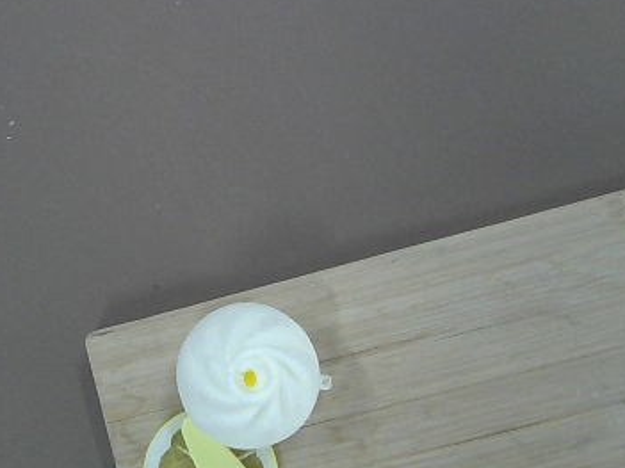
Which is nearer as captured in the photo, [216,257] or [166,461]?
[166,461]

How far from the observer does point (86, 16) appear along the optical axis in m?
0.384

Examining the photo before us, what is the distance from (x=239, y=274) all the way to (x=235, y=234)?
0.062 ft

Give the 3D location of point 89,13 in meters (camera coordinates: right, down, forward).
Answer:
(-0.106, -0.105, 0.384)

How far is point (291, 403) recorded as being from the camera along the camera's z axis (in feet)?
1.081

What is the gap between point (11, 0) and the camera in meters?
0.383

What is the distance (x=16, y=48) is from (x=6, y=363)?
0.149 m

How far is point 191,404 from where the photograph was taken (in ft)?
1.085

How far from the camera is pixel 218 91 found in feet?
1.260

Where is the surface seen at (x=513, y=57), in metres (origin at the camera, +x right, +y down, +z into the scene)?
(0.092, -0.081, 0.392)

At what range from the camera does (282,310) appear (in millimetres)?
364

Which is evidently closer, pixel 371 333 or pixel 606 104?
pixel 371 333

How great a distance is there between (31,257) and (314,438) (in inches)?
6.01

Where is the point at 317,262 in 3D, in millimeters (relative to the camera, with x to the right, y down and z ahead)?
(2, 13, 380)

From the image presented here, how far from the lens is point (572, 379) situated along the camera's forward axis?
0.368 meters

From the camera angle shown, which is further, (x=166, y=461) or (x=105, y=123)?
(x=105, y=123)

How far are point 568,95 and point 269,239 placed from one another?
0.151m

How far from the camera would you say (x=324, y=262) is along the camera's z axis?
1.246 ft

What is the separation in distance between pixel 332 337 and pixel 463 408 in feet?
0.208

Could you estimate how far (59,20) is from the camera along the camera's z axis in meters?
0.383

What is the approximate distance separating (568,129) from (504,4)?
0.212ft
